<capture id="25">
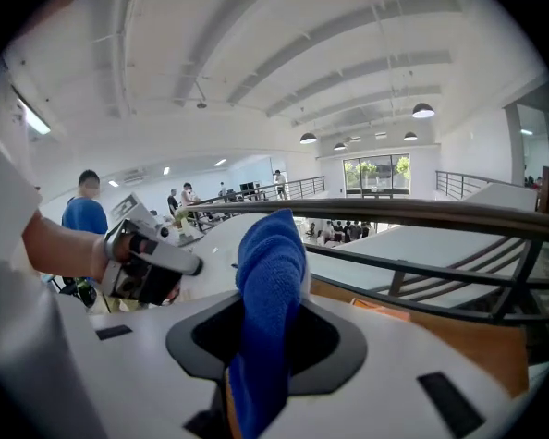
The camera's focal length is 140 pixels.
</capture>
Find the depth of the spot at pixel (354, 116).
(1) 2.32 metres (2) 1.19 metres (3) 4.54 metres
3
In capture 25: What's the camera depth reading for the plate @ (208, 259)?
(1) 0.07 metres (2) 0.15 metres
2
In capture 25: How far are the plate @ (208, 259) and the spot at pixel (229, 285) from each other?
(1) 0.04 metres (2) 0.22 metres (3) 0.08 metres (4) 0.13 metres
1
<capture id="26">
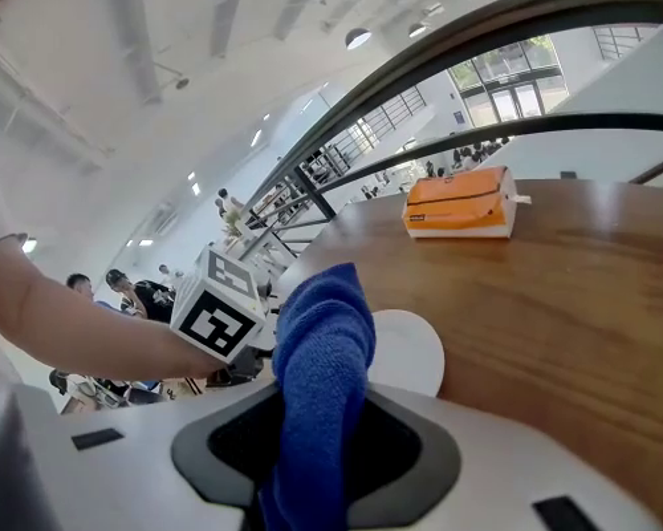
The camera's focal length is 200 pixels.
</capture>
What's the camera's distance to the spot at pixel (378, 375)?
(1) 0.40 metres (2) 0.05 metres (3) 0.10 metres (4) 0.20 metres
4
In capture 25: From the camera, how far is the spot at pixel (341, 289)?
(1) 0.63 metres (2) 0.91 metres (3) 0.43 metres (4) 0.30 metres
3
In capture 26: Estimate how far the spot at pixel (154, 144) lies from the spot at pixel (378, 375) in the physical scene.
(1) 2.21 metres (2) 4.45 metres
2
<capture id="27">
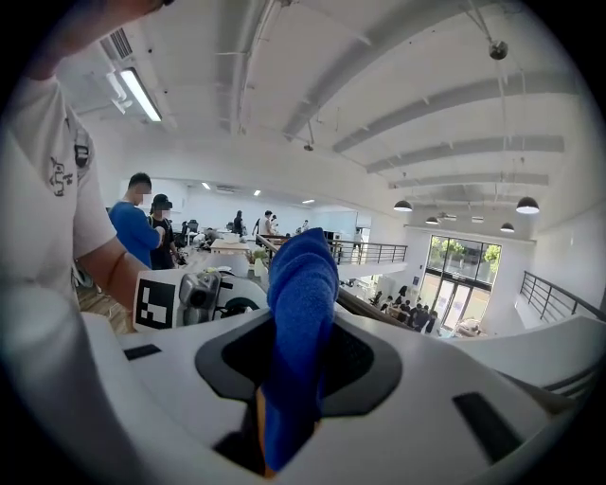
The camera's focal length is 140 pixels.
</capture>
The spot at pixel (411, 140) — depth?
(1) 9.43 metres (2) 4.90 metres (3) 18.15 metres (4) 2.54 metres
4
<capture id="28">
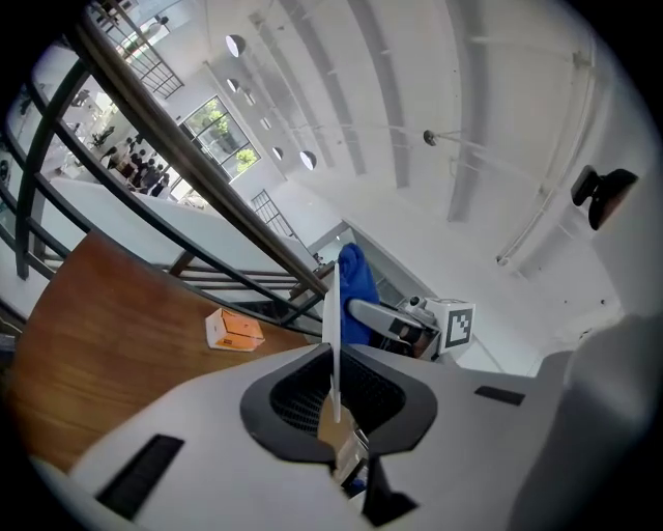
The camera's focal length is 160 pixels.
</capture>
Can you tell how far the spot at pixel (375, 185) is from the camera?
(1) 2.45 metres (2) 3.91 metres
2
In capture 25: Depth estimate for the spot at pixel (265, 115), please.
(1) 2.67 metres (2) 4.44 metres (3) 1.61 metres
2
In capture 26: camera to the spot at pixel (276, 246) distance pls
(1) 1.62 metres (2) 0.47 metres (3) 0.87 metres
1
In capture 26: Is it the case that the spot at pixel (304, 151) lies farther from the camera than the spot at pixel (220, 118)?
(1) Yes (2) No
2
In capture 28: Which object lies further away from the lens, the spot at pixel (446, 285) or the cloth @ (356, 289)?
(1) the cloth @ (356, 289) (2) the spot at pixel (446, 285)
2
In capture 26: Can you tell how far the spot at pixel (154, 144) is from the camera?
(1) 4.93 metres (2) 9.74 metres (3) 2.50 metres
3
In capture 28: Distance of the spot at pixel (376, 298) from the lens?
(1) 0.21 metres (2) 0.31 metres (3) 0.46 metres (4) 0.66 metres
1
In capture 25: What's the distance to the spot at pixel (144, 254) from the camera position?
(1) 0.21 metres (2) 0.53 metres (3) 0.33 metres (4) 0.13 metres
4
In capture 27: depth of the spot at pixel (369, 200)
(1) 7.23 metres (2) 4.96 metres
2
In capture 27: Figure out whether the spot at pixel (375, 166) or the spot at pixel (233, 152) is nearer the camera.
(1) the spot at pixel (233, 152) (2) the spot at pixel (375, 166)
1
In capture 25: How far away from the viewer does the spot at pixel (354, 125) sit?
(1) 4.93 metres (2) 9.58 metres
1
